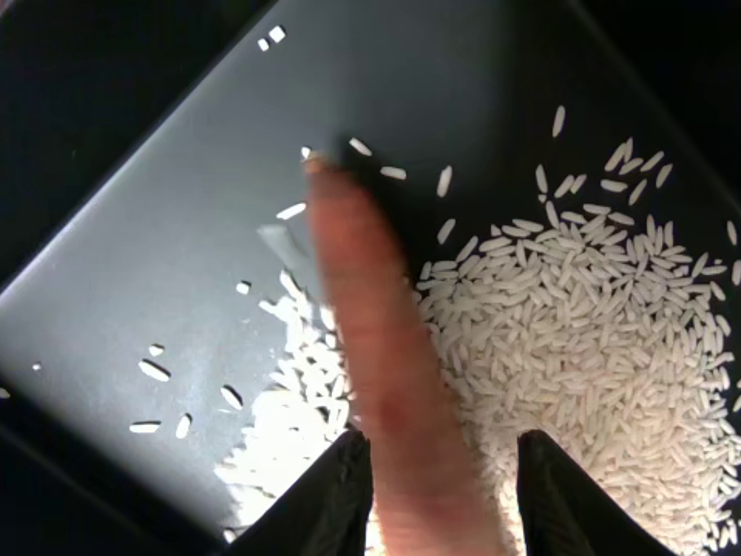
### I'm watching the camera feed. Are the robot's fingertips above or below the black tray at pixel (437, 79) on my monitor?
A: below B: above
A

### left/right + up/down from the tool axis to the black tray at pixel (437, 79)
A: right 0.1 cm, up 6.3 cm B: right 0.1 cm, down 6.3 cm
A

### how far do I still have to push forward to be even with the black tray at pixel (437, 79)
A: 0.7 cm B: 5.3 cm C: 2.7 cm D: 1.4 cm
B

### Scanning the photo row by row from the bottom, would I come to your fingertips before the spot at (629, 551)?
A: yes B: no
B

